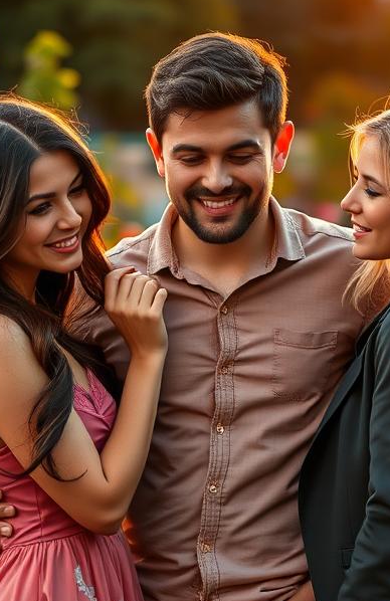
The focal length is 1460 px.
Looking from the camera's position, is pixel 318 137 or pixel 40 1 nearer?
pixel 318 137

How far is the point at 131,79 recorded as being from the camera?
3148cm

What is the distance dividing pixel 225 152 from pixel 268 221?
245 mm

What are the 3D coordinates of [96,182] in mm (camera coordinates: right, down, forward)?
(-177, -212, 2662)

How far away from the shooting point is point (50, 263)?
2.53m

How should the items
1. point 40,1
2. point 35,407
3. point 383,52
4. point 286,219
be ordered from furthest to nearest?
point 383,52, point 40,1, point 286,219, point 35,407

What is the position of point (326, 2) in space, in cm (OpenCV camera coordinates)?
(367, -831, 4148)

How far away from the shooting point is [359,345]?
2.67 metres

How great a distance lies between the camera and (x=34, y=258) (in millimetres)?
2539

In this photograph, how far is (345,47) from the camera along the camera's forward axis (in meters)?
40.3

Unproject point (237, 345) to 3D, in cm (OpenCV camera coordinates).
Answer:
(8, 8, 275)

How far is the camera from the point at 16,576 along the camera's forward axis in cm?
247

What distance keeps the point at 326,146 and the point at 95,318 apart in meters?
21.5

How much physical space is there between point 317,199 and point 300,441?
829 inches

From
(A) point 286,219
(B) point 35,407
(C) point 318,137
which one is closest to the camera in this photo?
(B) point 35,407

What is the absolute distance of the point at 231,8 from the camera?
35.8m

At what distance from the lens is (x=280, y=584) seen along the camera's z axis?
8.73ft

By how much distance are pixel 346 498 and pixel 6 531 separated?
586 millimetres

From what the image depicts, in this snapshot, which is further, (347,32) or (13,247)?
(347,32)

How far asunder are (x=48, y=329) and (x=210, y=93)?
511 mm

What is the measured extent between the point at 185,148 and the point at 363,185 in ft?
1.14

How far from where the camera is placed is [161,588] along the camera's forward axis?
2.75 m

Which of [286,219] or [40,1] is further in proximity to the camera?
[40,1]
